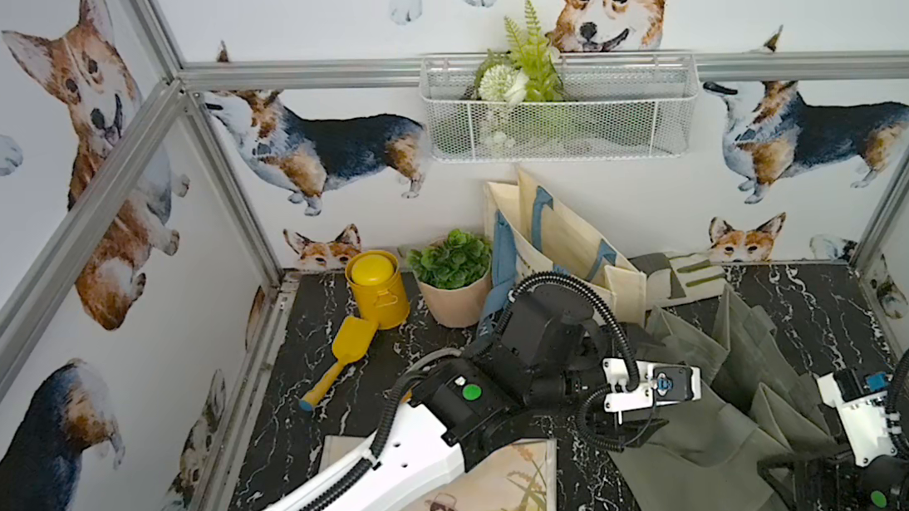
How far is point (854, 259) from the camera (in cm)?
127.3
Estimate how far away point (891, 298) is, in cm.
120.7
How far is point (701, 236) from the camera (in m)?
1.236
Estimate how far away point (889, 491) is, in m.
0.554
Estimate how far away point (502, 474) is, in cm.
91.7
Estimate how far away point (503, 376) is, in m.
0.543
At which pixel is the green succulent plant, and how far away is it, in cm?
(460, 259), 105.0 cm
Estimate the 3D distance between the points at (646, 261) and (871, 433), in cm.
70.0
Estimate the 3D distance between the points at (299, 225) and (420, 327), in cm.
30.9
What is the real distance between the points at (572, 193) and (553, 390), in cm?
64.1
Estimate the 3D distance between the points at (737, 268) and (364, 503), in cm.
97.7
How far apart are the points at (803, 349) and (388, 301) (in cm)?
74.4
